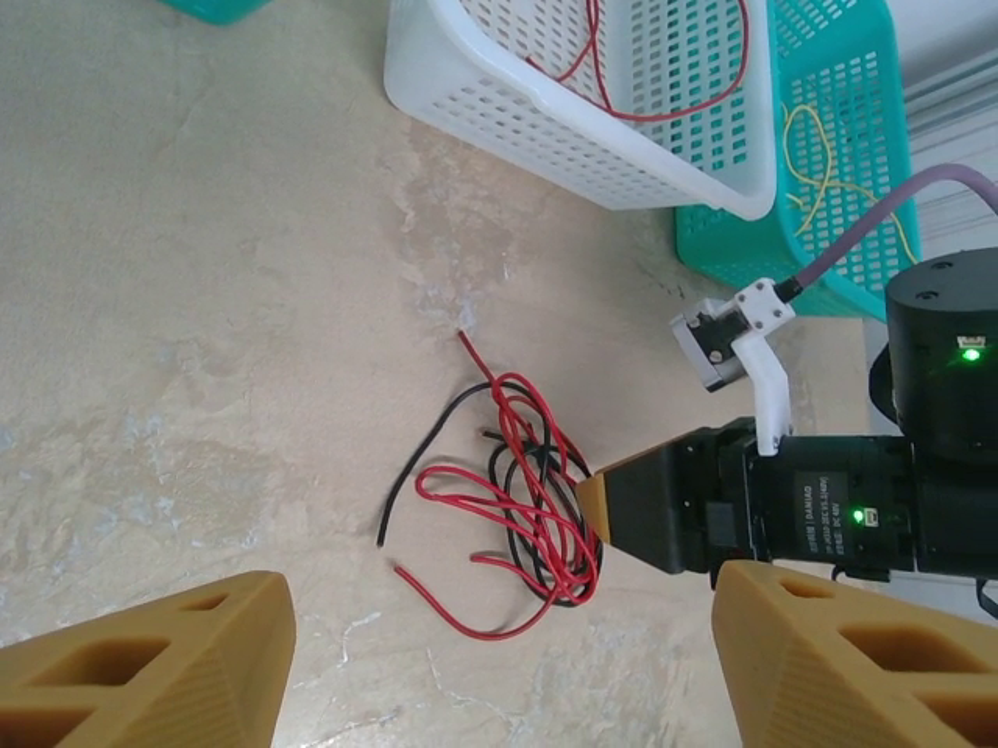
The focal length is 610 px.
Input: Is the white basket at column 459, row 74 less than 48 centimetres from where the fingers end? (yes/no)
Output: Yes.
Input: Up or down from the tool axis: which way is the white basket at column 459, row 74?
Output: Up.
